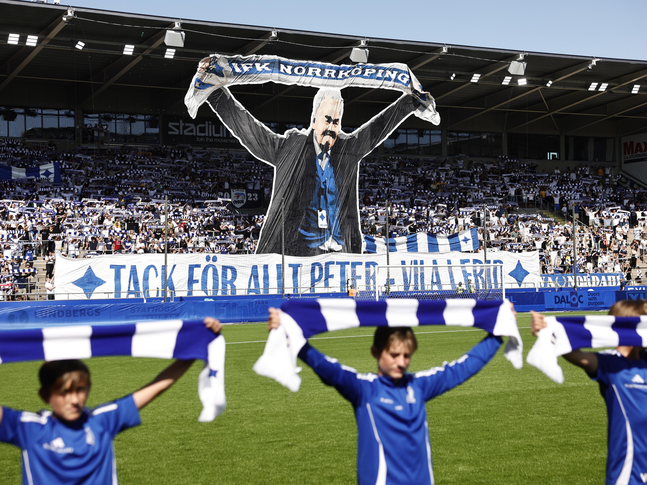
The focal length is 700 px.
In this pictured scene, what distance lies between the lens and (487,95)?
4722 centimetres

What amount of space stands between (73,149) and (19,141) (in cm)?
295

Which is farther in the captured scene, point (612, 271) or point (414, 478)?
point (612, 271)

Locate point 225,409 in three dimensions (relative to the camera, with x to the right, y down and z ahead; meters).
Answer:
(-1.38, 2.34, 9.74)

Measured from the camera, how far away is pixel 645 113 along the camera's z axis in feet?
174

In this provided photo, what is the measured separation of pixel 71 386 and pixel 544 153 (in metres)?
54.5

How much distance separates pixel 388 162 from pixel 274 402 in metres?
36.8

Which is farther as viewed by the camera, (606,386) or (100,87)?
(100,87)

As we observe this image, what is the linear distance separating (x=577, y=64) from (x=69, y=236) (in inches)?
1126

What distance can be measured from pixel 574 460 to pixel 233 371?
7646 mm

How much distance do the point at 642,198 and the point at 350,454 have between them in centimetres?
4713

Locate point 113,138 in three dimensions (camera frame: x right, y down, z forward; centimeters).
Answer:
(-1285, -635, 4247)

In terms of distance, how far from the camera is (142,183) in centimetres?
3793

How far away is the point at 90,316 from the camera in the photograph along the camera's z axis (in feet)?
71.1

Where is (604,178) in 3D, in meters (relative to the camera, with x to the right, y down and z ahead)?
(21.14, -4.84, 52.22)

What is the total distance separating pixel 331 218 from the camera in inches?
1244

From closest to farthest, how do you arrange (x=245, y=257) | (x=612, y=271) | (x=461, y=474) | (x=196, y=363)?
(x=461, y=474) → (x=196, y=363) → (x=245, y=257) → (x=612, y=271)

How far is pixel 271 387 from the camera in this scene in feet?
38.3

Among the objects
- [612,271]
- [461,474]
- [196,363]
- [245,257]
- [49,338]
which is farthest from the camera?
[612,271]

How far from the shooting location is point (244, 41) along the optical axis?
113 ft

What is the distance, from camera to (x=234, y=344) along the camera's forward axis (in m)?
17.9

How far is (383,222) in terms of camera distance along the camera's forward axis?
3699 cm

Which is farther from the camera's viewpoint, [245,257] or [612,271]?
[612,271]
